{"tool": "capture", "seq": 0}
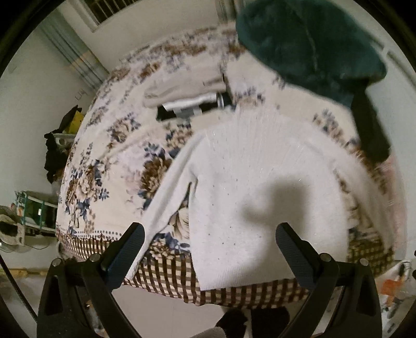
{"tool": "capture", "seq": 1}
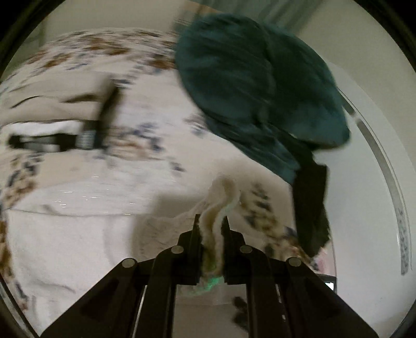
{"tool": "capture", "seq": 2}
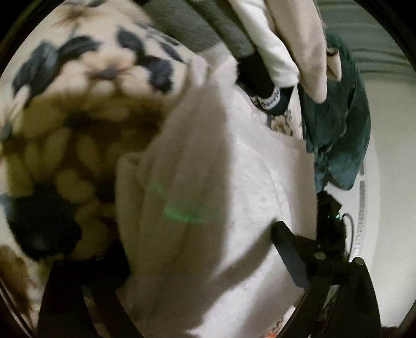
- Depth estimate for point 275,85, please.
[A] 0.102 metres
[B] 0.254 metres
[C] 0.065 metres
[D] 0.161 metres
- D
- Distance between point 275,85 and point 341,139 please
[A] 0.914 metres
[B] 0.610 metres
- B
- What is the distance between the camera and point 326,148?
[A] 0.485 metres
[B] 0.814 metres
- A
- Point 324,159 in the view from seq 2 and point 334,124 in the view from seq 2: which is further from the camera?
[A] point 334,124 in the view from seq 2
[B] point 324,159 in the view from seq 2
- B
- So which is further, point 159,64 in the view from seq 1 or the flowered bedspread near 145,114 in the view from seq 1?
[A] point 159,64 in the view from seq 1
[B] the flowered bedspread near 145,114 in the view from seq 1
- A
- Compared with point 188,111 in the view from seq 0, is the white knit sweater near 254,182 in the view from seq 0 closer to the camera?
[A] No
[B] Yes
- B
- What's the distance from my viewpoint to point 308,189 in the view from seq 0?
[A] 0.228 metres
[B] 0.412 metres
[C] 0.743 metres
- B
